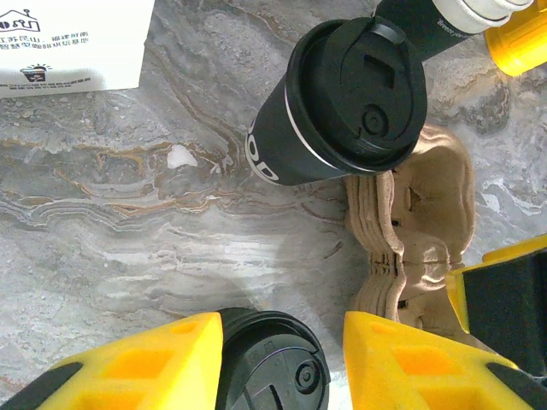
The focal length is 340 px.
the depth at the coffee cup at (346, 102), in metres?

0.162 m.

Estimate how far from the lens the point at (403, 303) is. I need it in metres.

0.277 m.

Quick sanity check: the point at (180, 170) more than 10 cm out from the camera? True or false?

True.

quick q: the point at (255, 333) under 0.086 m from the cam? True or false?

False.

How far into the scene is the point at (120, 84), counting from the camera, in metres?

0.229 m.

